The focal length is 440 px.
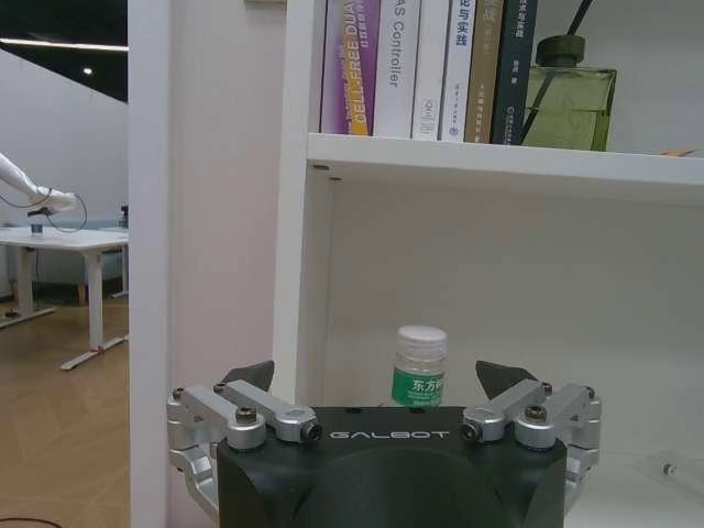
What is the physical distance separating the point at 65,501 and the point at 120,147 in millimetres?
3831

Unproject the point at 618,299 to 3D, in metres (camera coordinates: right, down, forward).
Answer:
(0.332, 0.037, 0.539)

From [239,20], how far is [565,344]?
0.568m

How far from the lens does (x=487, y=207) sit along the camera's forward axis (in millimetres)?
529

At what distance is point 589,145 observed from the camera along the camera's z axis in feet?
1.297

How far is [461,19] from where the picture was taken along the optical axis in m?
0.327

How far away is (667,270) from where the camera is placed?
1.741 feet

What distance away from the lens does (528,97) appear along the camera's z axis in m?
0.394

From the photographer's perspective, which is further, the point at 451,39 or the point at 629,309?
the point at 629,309

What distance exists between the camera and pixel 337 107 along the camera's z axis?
346 mm

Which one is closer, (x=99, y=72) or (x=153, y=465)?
(x=153, y=465)

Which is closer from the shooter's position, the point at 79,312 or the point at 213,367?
the point at 213,367

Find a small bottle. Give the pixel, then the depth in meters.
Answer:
[418,369], 0.329 meters

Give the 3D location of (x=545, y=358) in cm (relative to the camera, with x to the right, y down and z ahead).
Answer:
(24.6, 11.3, 55.3)

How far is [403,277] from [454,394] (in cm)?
16.8

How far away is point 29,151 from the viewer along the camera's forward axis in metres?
3.483

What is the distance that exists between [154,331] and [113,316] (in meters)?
3.269

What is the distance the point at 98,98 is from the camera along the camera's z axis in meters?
4.186
